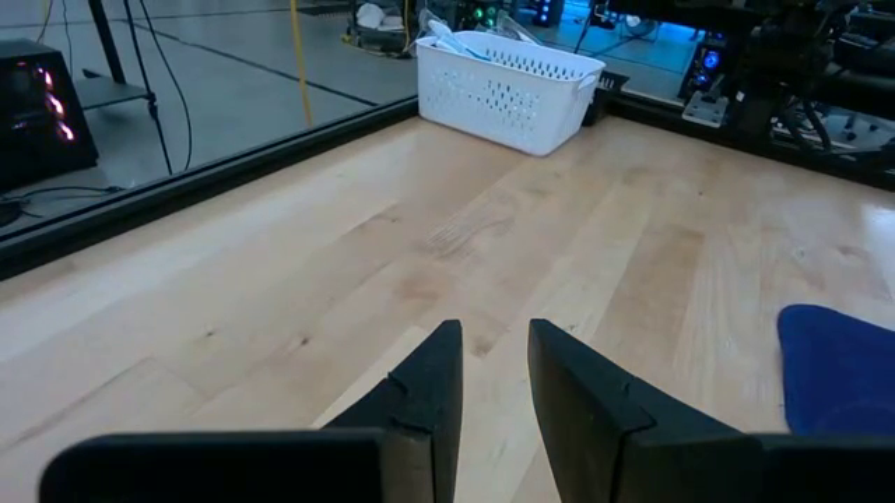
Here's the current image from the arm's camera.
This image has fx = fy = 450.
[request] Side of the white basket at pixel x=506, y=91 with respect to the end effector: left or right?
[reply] It's right for the white basket at pixel x=506, y=91.
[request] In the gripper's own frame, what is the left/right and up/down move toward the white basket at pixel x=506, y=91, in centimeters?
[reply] Move 4.6 centimeters to the right and 5.6 centimeters up.
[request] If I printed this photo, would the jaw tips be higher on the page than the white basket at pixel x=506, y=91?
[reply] No.
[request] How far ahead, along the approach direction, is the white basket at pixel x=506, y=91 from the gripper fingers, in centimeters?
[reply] 40.4 centimeters.
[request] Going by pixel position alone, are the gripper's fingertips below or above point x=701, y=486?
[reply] In the image, the gripper's fingertips are above point x=701, y=486.
